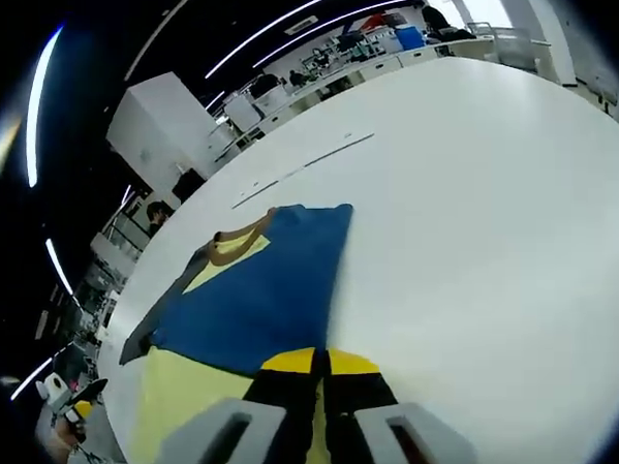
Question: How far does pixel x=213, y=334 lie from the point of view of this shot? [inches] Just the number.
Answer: 6.8

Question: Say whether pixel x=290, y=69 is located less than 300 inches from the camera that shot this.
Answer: Yep.

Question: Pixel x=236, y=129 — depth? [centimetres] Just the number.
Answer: 214.4

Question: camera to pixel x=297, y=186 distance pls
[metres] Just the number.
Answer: 0.302

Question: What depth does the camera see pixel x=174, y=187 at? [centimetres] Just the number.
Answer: 221.0

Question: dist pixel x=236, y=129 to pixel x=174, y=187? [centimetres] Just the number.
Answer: 99.6

